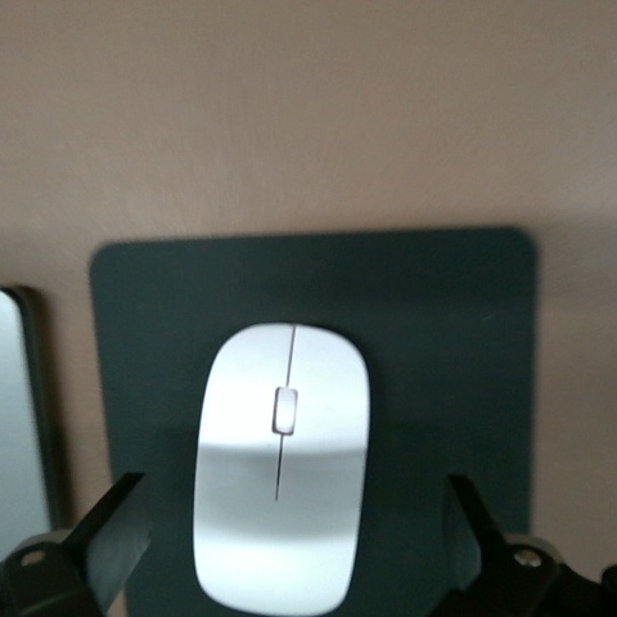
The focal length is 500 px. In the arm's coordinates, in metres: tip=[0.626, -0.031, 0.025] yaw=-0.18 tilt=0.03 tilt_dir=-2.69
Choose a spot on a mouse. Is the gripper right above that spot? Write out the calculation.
Mouse: at (282, 464)
Going straight down, the gripper lands at: (299, 486)
Error right in the picture ≈ -0.006 m
Error up in the picture ≈ 0.008 m
Picture right, in the arm's axes = (cos(yaw), sin(yaw)) = (cos(-0.18), sin(-0.18)) = (0.984, -0.179)
Picture up, in the arm's axes = (-sin(yaw), cos(yaw)) = (0.179, 0.984)
Move = error right * picture right + error up * picture up = -0.006 * (0.984, -0.179) + 0.008 * (0.179, 0.984) = (-0.004, 0.009) m
Goal = tip + move = (0.626, -0.031) + (-0.004, 0.009) = (0.622, -0.022) m
Distance to move = sqrt((-0.004)^2 + 0.009^2) = 0.010 m
Lined up (within 0.02 m)? 0.010 < 0.02, so yes
